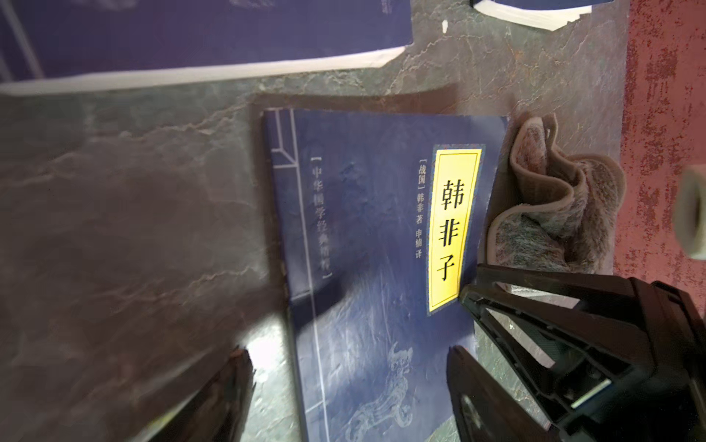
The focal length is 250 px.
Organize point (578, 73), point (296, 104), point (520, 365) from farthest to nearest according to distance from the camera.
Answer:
1. point (578, 73)
2. point (520, 365)
3. point (296, 104)

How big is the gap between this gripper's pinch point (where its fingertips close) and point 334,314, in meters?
0.02

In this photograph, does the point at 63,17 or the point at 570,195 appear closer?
the point at 63,17

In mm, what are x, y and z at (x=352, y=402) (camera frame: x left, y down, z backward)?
(-1, 86, -124)

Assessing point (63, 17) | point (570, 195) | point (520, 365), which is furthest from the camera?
point (570, 195)

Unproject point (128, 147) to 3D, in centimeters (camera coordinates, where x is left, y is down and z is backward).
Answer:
(6.9, -2.1, -7.8)

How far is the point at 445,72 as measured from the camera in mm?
157

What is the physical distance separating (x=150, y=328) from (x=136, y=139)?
59mm

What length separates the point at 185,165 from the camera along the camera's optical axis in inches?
3.40

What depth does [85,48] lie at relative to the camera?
66mm

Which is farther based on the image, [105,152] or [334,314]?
[334,314]

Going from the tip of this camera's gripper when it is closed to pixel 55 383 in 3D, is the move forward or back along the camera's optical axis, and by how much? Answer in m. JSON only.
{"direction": "back", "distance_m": 0.022}

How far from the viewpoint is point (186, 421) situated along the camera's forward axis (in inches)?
2.48

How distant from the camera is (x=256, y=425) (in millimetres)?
108

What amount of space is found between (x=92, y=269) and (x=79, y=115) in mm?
43

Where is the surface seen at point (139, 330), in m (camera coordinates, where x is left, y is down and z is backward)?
(0.071, 0.035, -0.083)

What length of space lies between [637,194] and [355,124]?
0.62 meters

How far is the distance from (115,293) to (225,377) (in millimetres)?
43

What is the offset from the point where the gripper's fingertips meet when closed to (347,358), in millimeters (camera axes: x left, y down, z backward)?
(1, 13, -25)

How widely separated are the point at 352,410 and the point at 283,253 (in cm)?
8.5

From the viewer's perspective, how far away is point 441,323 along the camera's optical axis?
160 millimetres

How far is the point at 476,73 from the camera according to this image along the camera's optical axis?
0.575 feet

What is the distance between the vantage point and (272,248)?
106 millimetres

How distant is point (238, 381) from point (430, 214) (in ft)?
0.37

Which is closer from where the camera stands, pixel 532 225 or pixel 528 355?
pixel 528 355

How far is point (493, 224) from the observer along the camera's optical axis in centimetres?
20.2

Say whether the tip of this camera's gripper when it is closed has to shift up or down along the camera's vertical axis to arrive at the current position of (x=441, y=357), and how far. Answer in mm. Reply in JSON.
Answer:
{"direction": "down", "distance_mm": 34}
